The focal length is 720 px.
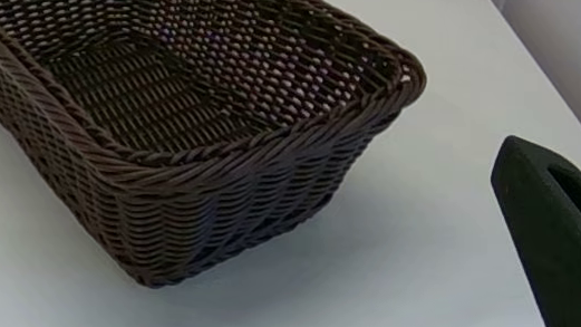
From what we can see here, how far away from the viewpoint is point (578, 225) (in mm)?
106

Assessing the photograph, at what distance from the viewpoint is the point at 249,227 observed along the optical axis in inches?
14.33

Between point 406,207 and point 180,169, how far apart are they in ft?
0.594

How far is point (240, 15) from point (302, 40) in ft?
0.194

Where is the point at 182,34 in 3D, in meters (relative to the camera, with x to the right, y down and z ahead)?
(-0.080, -0.094, 0.526)

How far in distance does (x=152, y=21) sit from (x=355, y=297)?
0.282m

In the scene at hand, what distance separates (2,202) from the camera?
397mm

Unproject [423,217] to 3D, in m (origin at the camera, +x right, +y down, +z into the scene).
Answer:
(0.072, 0.031, 0.428)

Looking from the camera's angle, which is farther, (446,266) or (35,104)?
(446,266)

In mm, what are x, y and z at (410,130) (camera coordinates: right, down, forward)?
(76, -21, 501)

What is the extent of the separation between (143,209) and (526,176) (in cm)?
21.4

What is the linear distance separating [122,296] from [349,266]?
120 mm

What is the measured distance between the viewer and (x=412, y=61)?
384mm

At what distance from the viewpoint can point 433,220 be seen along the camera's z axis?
0.425m

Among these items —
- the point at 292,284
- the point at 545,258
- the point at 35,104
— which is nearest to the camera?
the point at 545,258

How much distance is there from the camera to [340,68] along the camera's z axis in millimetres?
423

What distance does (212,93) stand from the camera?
501 millimetres

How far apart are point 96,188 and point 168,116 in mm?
157

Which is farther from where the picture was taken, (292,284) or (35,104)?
(292,284)

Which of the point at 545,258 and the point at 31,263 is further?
the point at 31,263

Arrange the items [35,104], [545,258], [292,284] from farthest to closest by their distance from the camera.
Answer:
[292,284]
[35,104]
[545,258]

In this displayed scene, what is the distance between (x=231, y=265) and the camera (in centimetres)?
37.9

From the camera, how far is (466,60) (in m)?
0.588
